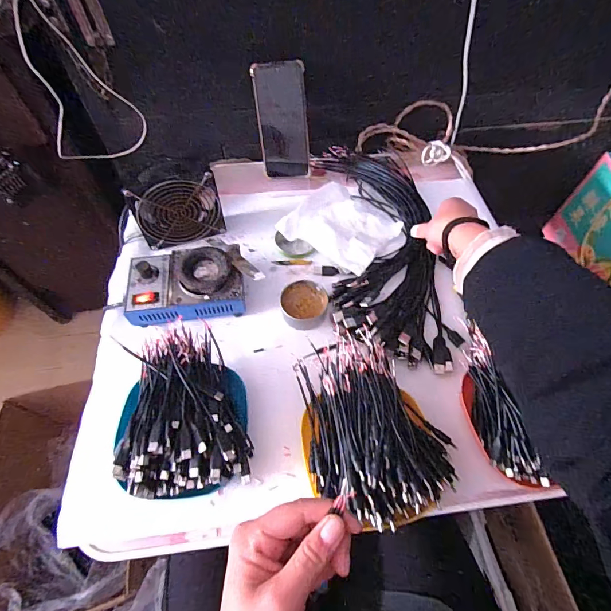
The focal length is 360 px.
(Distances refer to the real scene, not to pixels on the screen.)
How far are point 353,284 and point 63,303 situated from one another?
103.8 cm

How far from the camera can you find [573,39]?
58.6 centimetres

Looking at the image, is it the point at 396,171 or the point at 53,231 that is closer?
the point at 396,171

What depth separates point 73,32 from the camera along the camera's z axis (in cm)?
48.1

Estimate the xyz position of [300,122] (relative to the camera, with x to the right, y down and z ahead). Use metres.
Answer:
(-0.009, -0.291, 0.575)

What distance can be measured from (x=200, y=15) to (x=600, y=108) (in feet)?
2.238

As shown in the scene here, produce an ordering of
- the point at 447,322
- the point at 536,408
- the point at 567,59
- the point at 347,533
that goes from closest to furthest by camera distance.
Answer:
1. the point at 347,533
2. the point at 536,408
3. the point at 447,322
4. the point at 567,59

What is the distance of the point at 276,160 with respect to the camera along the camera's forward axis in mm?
612

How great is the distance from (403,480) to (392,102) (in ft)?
2.023

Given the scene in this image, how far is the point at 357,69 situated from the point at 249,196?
292mm

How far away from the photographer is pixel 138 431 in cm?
33.9

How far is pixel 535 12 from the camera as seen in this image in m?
0.574

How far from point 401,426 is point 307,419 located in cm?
10.0

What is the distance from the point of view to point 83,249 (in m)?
1.112

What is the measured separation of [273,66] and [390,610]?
706mm

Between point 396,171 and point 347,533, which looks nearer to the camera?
point 347,533

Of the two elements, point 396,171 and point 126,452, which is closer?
point 126,452

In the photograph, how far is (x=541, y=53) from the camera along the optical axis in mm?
606

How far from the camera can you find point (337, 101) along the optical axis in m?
0.655

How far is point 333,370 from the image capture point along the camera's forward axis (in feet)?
1.328

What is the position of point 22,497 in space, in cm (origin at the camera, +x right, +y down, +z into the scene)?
(-49.3, 33.4, 62.9)

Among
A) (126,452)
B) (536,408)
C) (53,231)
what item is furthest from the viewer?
(53,231)

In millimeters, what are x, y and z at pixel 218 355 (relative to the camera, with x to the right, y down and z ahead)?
(-104, 60, 429)
